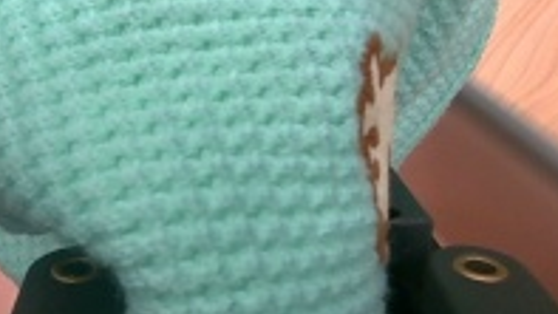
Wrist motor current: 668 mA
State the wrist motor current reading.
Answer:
668 mA
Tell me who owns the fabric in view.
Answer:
I can't tell from the photo who owns the fabric.
Going by depth from the camera, is the spot at x=542, y=230 the nearer one relative to the spot at x=160, y=193?
Answer:
nope
In three-dimensional space, how far apart are the spot at x=55, y=312 and the spot at x=165, y=63?
Answer:
3.1 cm
How far is the mint-green knitted cloth located at x=196, y=199 from the spot at x=426, y=253?
Answer:
3.5 cm
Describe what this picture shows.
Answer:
A mint-green textured knit cloth with a brown-and-cream patterned strip along its edge fills much of the view, with black gripper parts at the bottom and a blurry wood-toned surface and a reddish-brown area on the right.
